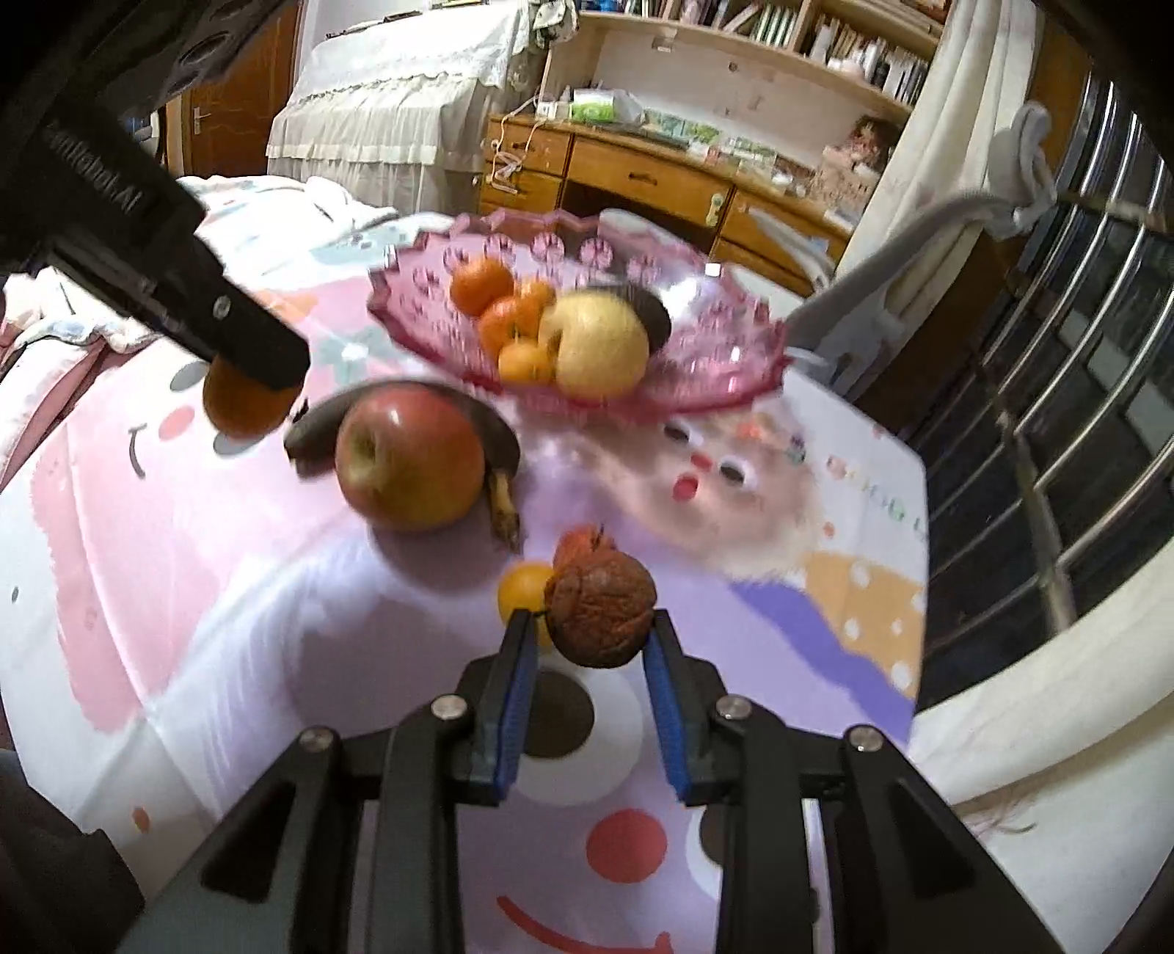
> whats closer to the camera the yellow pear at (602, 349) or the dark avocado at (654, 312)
yellow pear
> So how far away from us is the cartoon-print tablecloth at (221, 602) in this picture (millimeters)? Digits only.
159
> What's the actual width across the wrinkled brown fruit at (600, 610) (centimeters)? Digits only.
2.7
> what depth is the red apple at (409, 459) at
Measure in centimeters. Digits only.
16.9
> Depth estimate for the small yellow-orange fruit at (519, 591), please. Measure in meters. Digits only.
0.174
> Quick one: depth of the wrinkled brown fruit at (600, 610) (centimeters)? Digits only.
10.7
